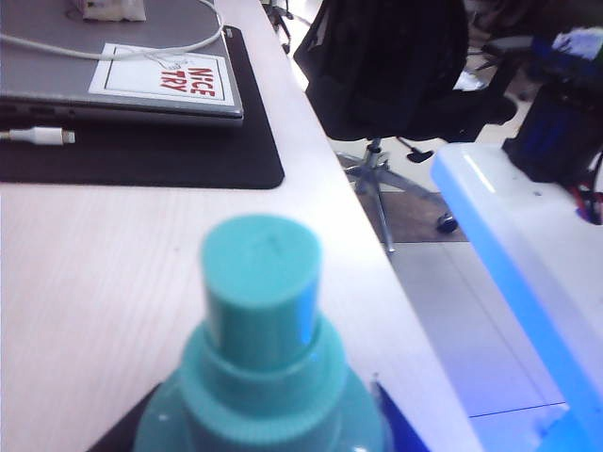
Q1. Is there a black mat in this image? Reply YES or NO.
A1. YES

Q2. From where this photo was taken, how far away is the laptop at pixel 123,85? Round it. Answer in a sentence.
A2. Relative to the camera, the laptop at pixel 123,85 sits at a depth of 11 inches.

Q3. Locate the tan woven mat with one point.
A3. I can't spot any tan woven mat.

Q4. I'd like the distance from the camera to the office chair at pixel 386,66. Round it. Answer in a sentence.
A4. The image puts the office chair at pixel 386,66 at a depth of 37 inches.

